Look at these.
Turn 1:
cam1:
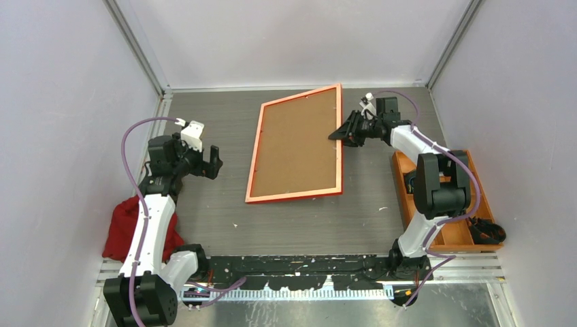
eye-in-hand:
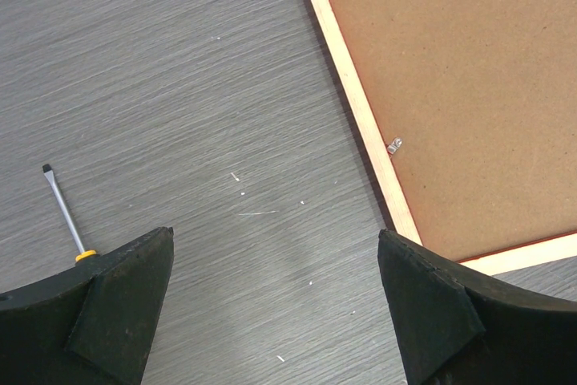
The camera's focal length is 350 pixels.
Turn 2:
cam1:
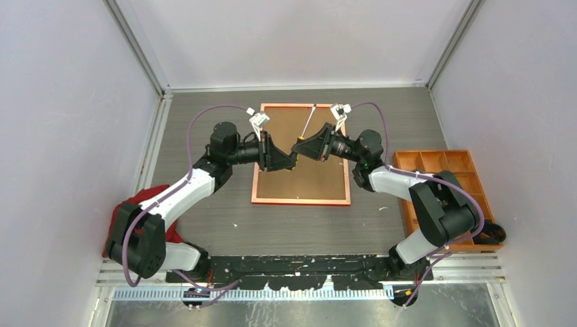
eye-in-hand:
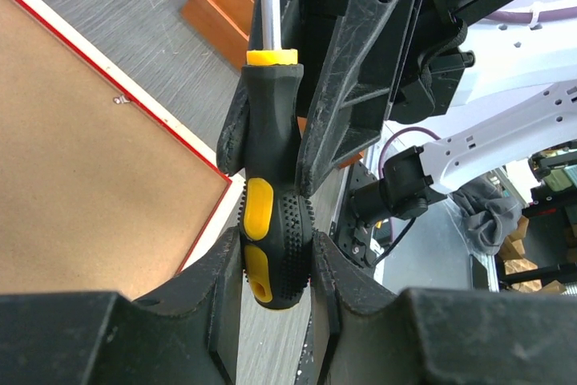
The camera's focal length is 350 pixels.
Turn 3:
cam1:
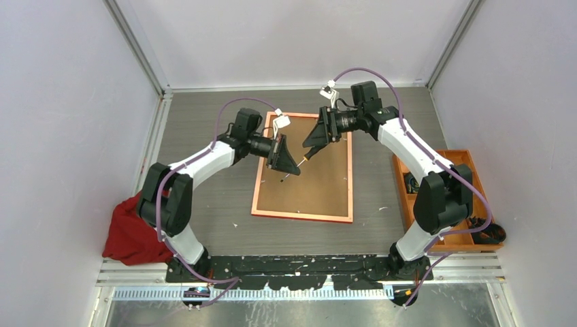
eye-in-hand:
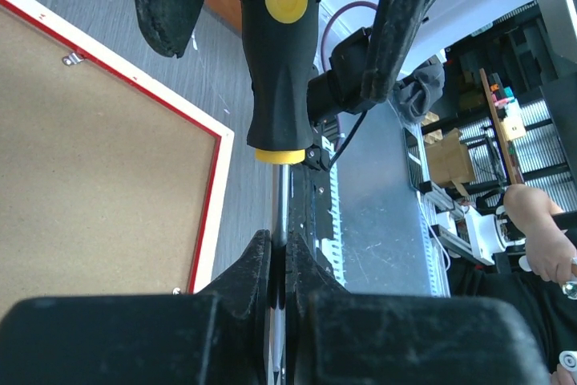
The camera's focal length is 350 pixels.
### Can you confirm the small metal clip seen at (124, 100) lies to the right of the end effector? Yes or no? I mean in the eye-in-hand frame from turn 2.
No.

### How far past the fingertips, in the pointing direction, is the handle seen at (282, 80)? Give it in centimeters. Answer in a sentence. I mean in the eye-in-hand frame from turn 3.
In the gripper's forward direction, the gap from the tips to the handle seen at (282, 80) measures 0.8 cm.

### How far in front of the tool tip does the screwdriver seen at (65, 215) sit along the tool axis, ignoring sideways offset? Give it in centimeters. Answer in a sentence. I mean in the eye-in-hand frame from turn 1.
The gripper's remaining advance to be level with the screwdriver seen at (65, 215) is 10.7 cm.

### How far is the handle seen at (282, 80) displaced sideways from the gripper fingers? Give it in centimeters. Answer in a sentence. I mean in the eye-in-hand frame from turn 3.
Taken left-right from the claw, the handle seen at (282, 80) is located 0.3 cm right.

